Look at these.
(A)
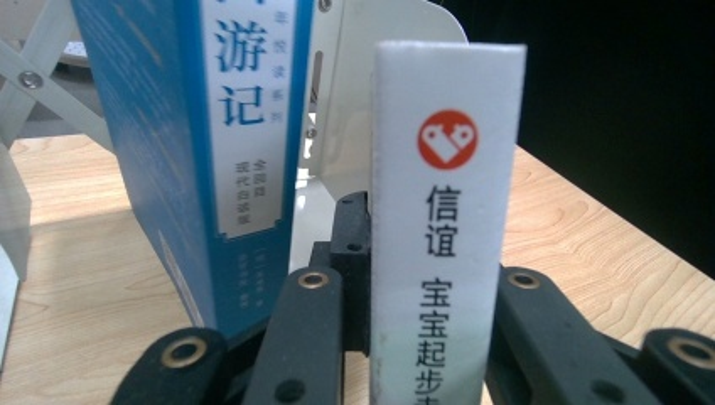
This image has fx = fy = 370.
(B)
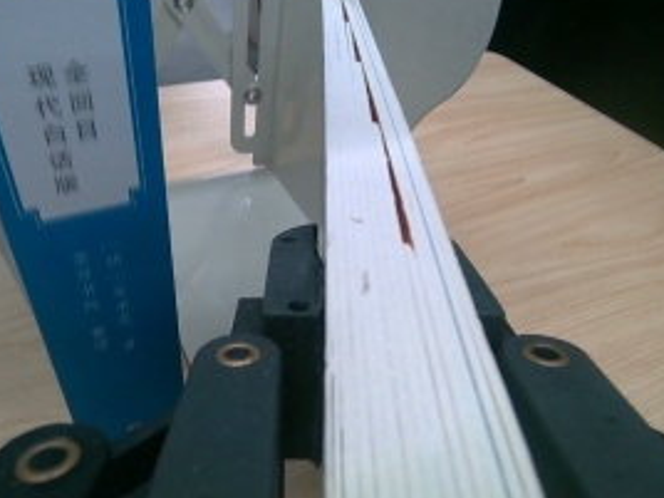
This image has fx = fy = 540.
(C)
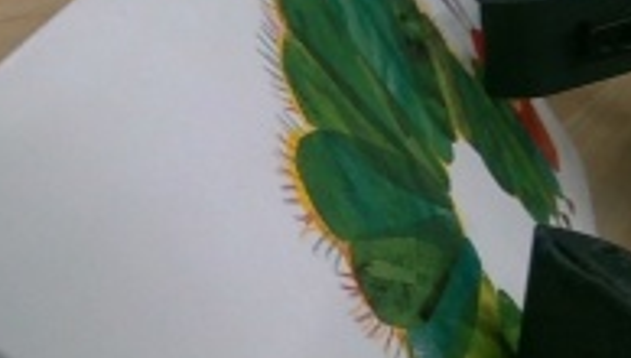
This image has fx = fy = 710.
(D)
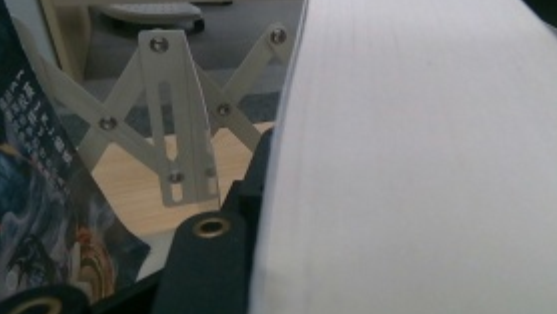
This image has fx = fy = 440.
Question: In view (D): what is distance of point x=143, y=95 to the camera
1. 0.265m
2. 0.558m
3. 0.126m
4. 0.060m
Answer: 1

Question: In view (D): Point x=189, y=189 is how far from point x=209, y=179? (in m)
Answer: 0.020m

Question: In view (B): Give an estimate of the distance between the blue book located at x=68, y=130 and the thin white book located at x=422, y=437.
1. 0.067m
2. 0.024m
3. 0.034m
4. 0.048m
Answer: 1

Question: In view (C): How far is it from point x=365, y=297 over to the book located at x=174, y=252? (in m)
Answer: 0.027m

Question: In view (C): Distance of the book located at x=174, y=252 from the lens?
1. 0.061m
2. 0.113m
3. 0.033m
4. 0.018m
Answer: 1

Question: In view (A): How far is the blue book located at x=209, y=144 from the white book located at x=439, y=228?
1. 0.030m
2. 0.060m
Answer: 2

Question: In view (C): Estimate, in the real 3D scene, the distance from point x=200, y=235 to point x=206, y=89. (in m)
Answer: 0.018m

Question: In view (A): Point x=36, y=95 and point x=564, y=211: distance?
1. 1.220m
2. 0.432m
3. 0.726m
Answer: 2

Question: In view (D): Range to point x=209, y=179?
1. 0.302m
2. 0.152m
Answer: 1

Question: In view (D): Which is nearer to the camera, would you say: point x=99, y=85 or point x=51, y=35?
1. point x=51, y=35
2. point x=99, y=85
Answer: 1

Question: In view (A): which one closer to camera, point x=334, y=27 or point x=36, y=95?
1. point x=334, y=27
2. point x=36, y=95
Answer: 2

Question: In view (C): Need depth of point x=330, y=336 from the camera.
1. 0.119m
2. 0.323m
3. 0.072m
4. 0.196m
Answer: 3

